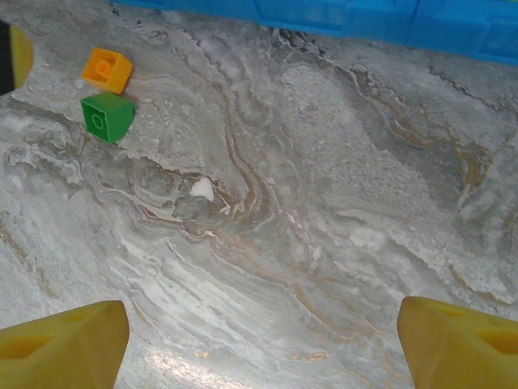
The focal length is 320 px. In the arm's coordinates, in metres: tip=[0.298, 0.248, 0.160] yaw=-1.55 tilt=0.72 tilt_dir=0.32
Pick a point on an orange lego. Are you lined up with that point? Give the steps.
Orange lego: pixel (106, 70)
Where the gripper would land, going straight down: (313, 287)
Error right in the picture ≈ -0.170 m
Error up in the picture ≈ 0.192 m
Picture right, in the arm's axes = (cos(yaw), sin(yaw)) = (cos(-1.55), sin(-1.55)) = (0.021, -1.000)
Picture up, in the arm's axes = (-sin(yaw), cos(yaw)) = (1.000, 0.021)
Move = error right · picture right + error up · picture up = -0.170 · (0.021, -1.000) + 0.192 · (1.000, 0.021) = (0.188, 0.174) m
New position = tip + move = (0.298, 0.248) + (0.188, 0.174) = (0.486, 0.422) m
Length of the move = √(0.188² + 0.174²) = 0.256 m
Lined up (within 0.02 m)? 0.256 ≥ 0.02, so no
